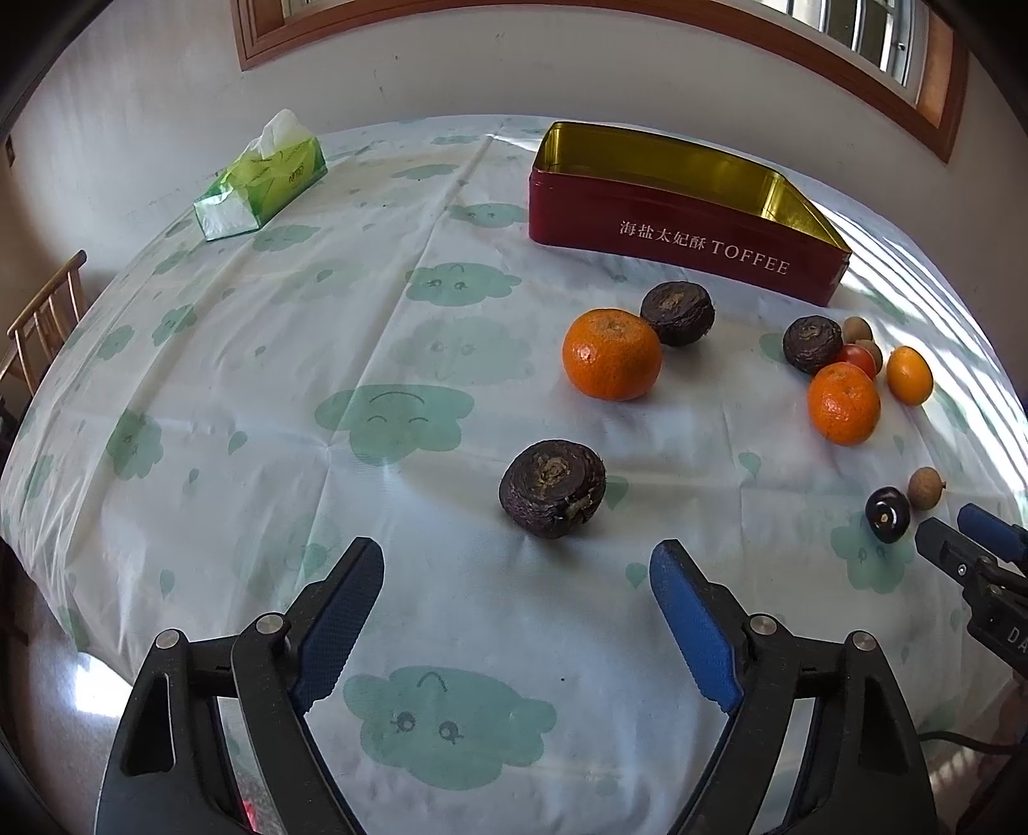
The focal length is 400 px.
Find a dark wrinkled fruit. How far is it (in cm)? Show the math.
Position in the image: (553, 489)
Edges: (525, 530), (581, 444)
Size in pixels = √((581 - 525)² + (530 - 444)²) = 103 px
Physical size ≈ 3.4 cm
Depth = focal length × physical size / size in pixels = 400 × 3.4 / 103 = 13.2 cm
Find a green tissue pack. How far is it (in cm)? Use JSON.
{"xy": [264, 177], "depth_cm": 26.4}
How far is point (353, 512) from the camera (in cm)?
14.1
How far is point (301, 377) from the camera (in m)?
0.18
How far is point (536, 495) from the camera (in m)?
0.12
